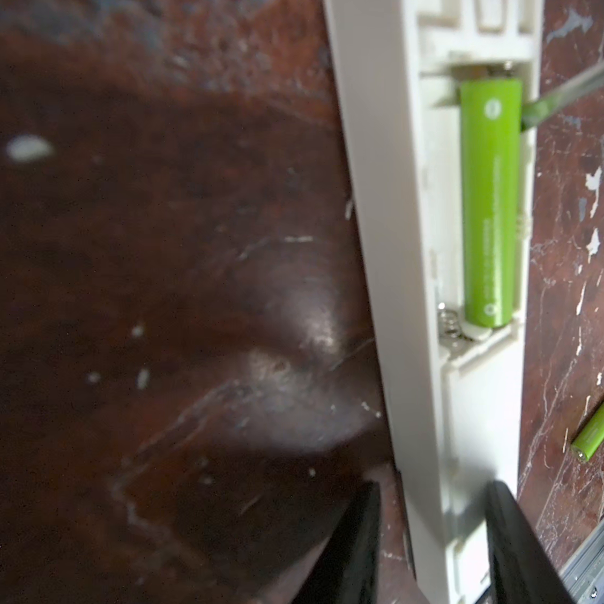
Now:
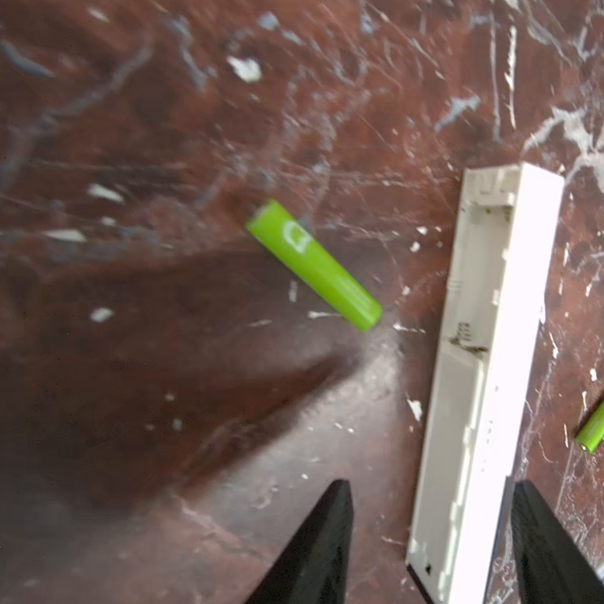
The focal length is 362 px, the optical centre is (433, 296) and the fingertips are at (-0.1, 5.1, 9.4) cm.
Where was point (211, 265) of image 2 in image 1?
[246, 122]
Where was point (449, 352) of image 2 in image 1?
[507, 331]
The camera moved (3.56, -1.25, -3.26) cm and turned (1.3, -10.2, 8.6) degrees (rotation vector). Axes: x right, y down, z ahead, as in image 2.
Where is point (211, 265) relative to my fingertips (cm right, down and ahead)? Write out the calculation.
Same point in image 1: (246, 122)
Lens distortion: small
With the camera's turn undone = (246, 122) rotated by (-1.3, 10.2, -8.6) degrees = (302, 167)
Shift in y = 167 − 265 = -98 px
Pixels from centre = 167 − 296 = -129 px
Depth = (focal length × move down − pixels from centre × move ahead) ÷ shift = (362 × (-1.25) − (-129) × (-3.26)) ÷ (-98) = (-452.5 − 420.54) ÷ (-98) = -873.04 ÷ (-98) = 8.9 cm
Right of the camera = (x − centre x) × depth ÷ focal length = (211 − 433) × 8.9 ÷ 362 = -5.5 cm
Down from the camera = (y − centre y) × depth ÷ focal length = (265 − 296) × 8.9 ÷ 362 = -0.8 cm
Offset = (right, down, depth) − fingertips = (-5.5, -0.8, 8.9) − (-0.1, 5.1, 9.4) = (-5.4, -5.9, -0.5) cm
Between the fingers? no
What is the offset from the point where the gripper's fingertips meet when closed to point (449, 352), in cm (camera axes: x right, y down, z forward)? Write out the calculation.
Same point in image 1: (507, 331)
Lens distortion: small
With the camera's turn undone = (507, 331) rotated by (-1.3, 10.2, -8.6) degrees = (583, 324)
Shift in x = 583 − 449 = 134 px
Pixels from centre = 583 − 433 = 150 px
Depth = (focal length × move right − pixels from centre × move ahead) ÷ shift = (362 × 3.56 − 150 × (-3.26)) ÷ 134 = (1288.72 − (-489)) ÷ 134 = 1777.72 ÷ 134 = 13.3 cm
Right of the camera ≈ 0.6 cm
Down from the camera ≈ 1.9 cm
Offset = (right, down, depth) − fingertips = (0.6, 1.9, 13.3) − (-0.1, 5.1, 9.4) = (0.7, -3.2, 3.9) cm
Between the fingers? no
